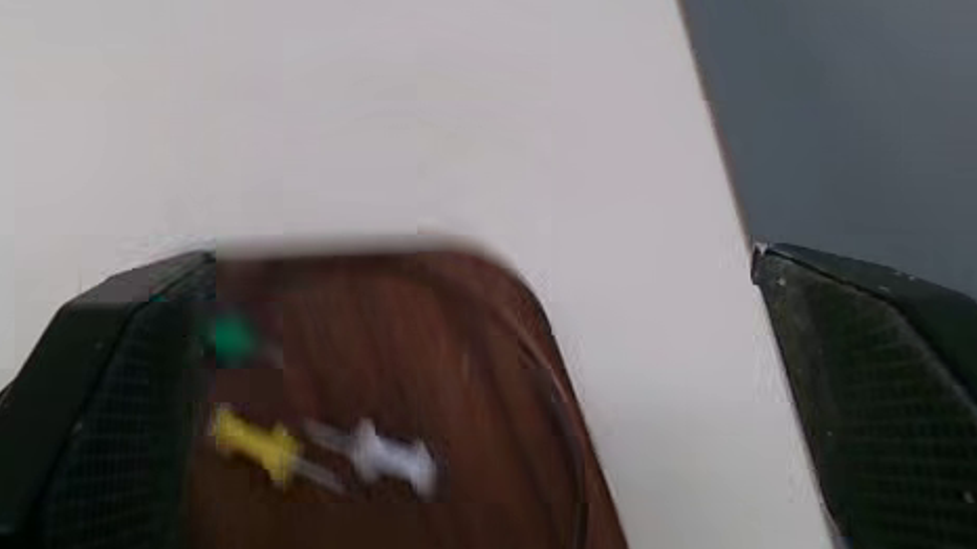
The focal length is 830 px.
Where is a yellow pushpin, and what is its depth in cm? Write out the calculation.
Position in the image: (275, 451)
Opposite edges: (212, 416), (340, 491)
Apparent span = sqrt((340 - 212)^2 + (491 - 416)^2) = 148 px
True span: about 3.0 cm
Distance from the camera = focal length * true span / apparent span = 830 * 3.0 / 148 = 16.8 cm
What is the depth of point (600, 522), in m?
0.18
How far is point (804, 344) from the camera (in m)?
0.09
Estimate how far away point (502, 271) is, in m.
0.20
